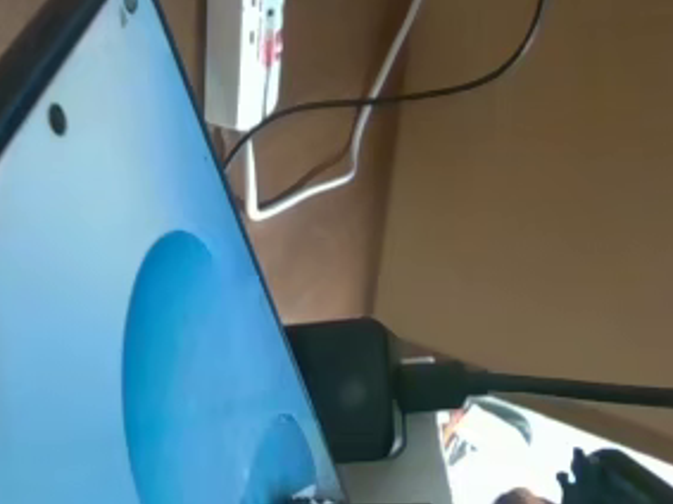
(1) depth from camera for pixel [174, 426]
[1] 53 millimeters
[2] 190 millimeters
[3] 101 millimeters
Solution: [3]
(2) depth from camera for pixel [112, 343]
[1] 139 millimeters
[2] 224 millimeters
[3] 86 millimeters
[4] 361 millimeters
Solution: [3]
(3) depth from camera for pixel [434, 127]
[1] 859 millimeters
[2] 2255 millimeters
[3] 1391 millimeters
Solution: [1]
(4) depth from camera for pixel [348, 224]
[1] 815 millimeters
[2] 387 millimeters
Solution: [1]
